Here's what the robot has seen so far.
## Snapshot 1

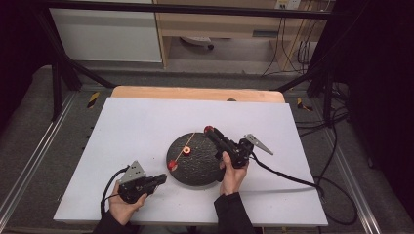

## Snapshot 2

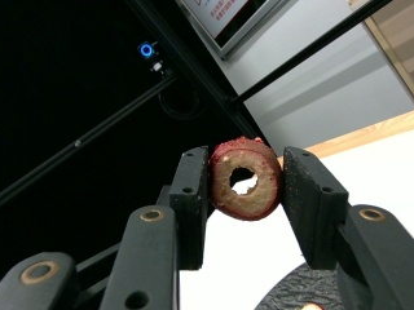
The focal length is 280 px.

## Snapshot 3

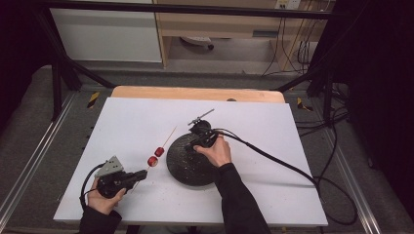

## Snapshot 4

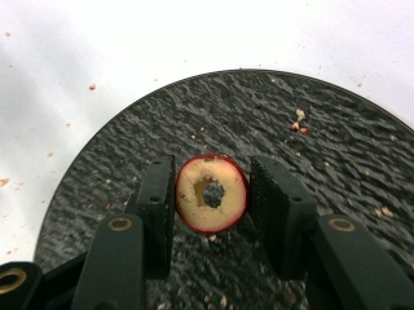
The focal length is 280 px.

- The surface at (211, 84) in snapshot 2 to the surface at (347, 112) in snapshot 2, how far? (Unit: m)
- approximately 0.73 metres
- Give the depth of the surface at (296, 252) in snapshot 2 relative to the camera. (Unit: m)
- approximately 0.31 metres
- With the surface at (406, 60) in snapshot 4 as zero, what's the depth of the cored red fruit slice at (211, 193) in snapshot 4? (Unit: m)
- approximately -0.08 metres
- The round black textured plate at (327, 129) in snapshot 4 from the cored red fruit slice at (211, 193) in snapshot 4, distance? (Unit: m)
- approximately 0.09 metres
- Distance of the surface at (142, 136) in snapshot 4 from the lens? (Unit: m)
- approximately 0.16 metres
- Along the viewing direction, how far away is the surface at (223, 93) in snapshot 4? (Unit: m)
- approximately 0.16 metres
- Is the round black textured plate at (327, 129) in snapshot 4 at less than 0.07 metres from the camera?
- no
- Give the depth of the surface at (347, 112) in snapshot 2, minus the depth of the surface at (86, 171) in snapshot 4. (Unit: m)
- 1.27 metres
